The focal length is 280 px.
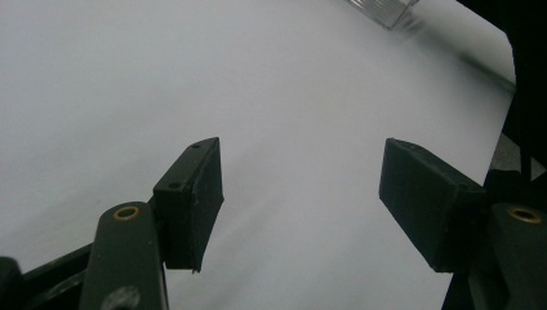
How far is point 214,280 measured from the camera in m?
0.146

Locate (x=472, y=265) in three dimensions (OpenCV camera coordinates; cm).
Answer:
(5.2, 2.8, 7.2)

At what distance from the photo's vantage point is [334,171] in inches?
8.15

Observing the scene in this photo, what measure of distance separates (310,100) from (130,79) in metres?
0.138

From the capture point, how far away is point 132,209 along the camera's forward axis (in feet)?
0.238

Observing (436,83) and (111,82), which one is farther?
(436,83)

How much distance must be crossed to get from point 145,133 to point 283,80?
12.1 centimetres

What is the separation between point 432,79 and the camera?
31.5 cm

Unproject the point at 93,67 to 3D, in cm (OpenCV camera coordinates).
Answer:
(-12.4, -6.0, 19.2)

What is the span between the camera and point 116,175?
15.9cm

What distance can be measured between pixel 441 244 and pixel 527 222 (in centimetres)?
1.9

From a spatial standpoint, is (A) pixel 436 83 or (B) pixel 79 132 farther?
(A) pixel 436 83

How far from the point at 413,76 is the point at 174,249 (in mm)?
314

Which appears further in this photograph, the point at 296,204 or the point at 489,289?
the point at 296,204

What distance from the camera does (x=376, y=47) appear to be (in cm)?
31.4

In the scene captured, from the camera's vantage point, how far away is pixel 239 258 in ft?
0.510

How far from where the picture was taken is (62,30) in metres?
0.200
